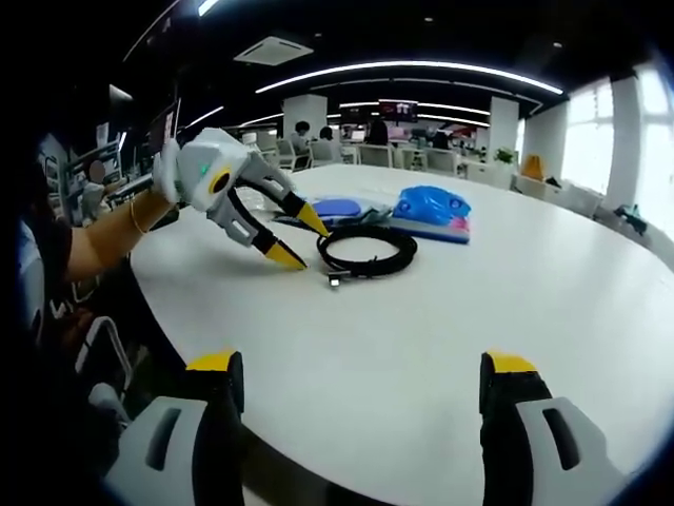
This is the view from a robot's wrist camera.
Query: If I'm looking through this camera, how far away is point (257, 377) in inches? No need to be exact.
Result: 5 inches
Query: Looking at this photo, what's the depth of point (207, 304) in inches? No need to be exact.
Result: 8 inches
Query: Looking at this photo, would you say point (393, 325) is nearer to the camera than point (457, 86)? (yes/no)
Result: Yes
Query: Depth of point (174, 296) from the viewer in inches? No need to be exact.
Result: 8 inches
Query: From where this photo was taken, how far away is point (404, 440) in inches? No need to be exact.
Result: 4 inches
Query: Point (492, 101) is how far from the camera in inches? No need to be exact.
Result: 149 inches
Query: what is distance between point (257, 377) and point (207, 304)
(Unit: inches) No need to be exact.
Result: 4 inches
